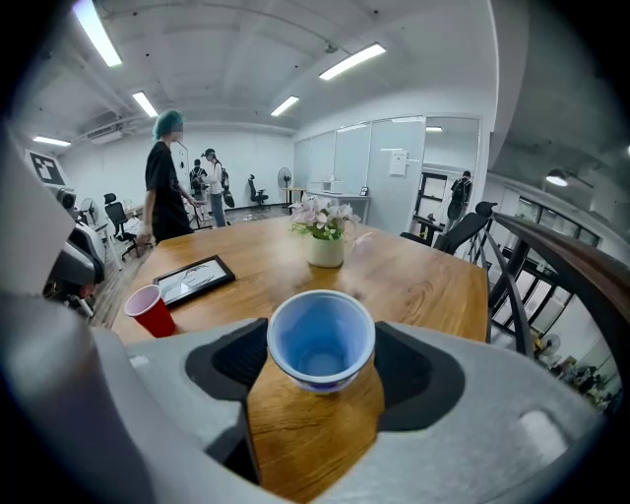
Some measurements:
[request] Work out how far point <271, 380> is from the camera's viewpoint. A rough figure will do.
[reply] 0.15 m
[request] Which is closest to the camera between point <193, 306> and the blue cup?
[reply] the blue cup
